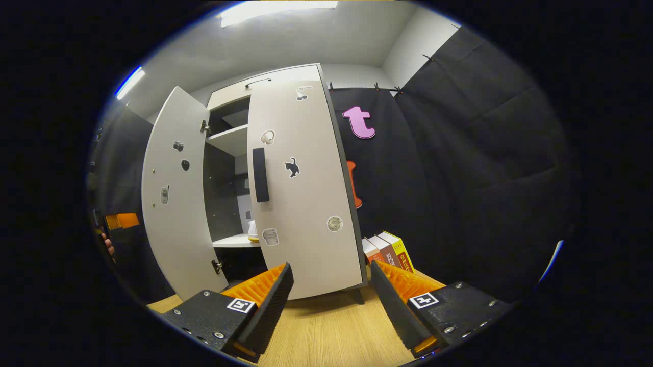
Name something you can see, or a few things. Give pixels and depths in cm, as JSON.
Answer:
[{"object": "black handle", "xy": [260, 175], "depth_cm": 36.4}]

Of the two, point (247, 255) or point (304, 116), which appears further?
point (247, 255)

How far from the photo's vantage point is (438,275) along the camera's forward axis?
2.349 ft

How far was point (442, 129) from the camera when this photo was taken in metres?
0.709

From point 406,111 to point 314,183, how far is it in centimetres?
101.7

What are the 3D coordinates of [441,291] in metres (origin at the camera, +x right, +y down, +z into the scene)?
(0.069, 0.072, 0.061)

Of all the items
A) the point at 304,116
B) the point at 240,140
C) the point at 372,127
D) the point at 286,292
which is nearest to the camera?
the point at 286,292

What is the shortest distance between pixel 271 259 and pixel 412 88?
1.381 meters

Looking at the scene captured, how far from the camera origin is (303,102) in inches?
18.30

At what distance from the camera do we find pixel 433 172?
0.833m

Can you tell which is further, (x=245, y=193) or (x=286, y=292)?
(x=245, y=193)

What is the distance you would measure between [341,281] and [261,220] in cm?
30.8

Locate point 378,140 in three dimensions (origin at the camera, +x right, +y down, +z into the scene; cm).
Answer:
(31.6, -33.5, 94.5)

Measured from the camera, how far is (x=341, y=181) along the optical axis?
1.463ft

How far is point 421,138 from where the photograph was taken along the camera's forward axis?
885 mm

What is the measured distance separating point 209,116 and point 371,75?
2.035 m

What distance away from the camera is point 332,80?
60.87 inches

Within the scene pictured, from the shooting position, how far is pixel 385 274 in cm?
11.2
